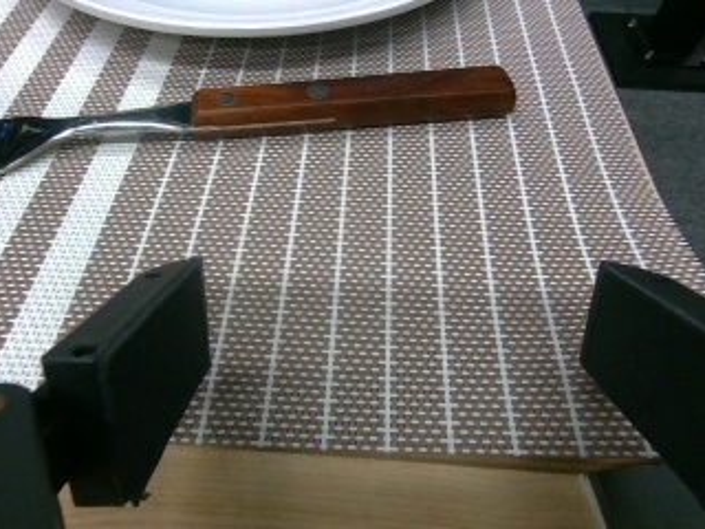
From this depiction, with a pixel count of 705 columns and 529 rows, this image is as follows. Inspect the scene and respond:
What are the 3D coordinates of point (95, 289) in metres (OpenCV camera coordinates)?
(-0.062, 0.006, 0.115)

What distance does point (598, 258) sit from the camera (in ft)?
0.409

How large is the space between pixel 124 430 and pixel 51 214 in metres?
0.090

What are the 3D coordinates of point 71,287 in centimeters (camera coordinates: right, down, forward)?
(-6.9, 0.6, 11.5)

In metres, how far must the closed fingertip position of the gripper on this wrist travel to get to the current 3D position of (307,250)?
0.024

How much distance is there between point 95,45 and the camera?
0.553 ft

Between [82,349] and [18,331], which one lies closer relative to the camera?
[82,349]

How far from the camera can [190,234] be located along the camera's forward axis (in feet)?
0.410

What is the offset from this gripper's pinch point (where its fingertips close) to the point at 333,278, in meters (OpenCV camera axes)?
(-0.012, -0.003, 0.007)

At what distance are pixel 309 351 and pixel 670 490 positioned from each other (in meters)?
0.077

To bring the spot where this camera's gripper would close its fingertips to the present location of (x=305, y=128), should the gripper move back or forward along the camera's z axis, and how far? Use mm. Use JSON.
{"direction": "forward", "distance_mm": 31}

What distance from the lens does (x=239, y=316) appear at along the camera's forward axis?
0.113 metres

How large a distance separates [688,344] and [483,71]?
0.354 ft

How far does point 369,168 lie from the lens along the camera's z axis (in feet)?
0.458

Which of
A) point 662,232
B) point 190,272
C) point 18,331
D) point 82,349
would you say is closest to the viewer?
point 82,349

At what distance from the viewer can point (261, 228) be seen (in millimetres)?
127

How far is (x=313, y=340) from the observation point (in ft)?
0.361

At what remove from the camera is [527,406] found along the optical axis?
10.3cm

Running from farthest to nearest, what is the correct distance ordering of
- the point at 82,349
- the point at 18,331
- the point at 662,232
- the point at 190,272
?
the point at 662,232 > the point at 18,331 > the point at 190,272 > the point at 82,349

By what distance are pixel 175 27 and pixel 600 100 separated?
0.139 meters

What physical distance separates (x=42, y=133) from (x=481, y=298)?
0.132 m

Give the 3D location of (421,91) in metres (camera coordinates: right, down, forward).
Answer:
(0.021, -0.052, 0.143)

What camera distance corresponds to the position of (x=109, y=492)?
0.202 ft

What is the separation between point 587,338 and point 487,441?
0.098 feet

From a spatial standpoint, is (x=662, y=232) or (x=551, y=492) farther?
(x=662, y=232)

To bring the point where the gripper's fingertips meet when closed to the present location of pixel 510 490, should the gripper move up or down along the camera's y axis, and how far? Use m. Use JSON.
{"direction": "down", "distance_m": 0.038}

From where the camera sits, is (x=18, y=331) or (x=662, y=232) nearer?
(x=18, y=331)
